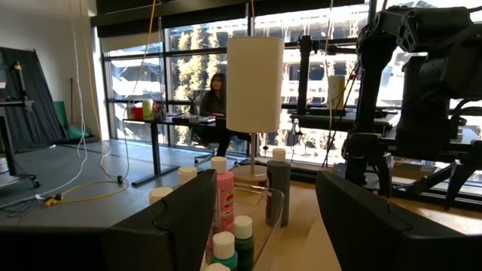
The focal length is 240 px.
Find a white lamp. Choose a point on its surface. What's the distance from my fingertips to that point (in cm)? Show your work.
Where the fingertips would meet: at (265, 180), depth: about 11.0 cm
White lamp: at (254, 52), depth: about 60.7 cm
Ahead = object depth - fingertip depth = 60.7 - 11.0 = 49.7 cm
Right of the fingertips: about 1.9 cm
Down from the fingertips: about -23.3 cm
Distance = sqrt(ahead^2 + right^2 + down^2) = sqrt(49.7^2 + 1.9^2 + (-23.3)^2) = 54.9 cm
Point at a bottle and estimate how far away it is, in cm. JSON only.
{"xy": [279, 170], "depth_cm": 48.4}
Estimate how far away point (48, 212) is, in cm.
215.6
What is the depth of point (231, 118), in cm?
68.0
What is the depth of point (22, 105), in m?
2.407
